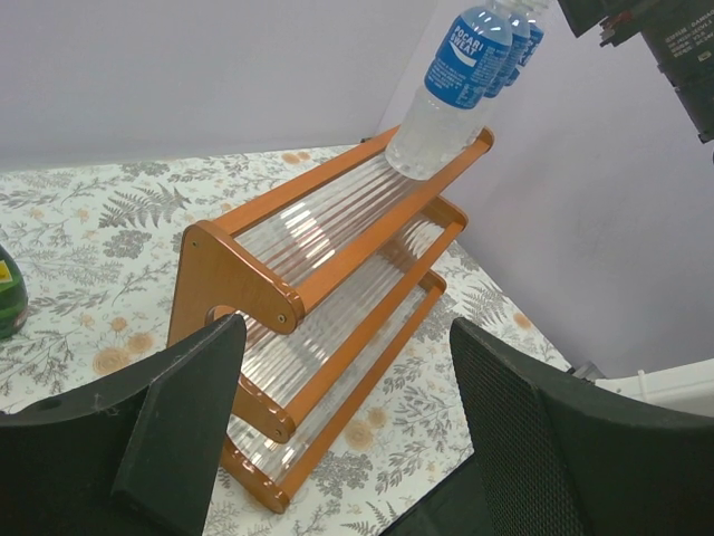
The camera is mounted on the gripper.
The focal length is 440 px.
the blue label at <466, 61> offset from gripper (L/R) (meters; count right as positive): 0.111
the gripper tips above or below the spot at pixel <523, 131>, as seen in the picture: below
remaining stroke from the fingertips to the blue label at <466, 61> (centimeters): 33.4
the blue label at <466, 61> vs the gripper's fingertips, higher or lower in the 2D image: higher
